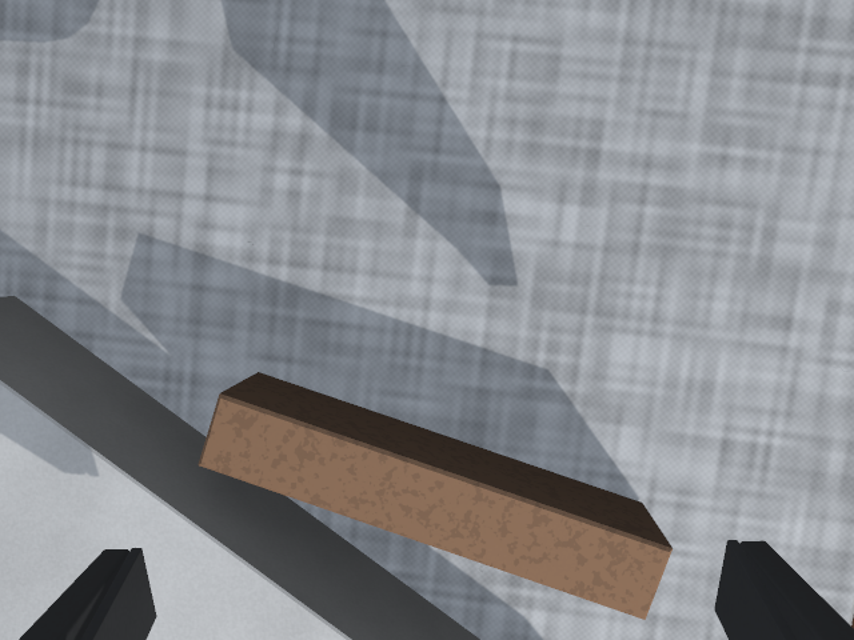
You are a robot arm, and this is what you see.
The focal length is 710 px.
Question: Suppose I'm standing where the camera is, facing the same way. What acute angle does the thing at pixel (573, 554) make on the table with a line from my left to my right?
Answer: 18°

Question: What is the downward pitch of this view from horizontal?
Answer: 83°

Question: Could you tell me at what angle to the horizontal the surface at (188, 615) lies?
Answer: 0°

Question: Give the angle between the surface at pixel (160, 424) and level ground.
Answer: 90°

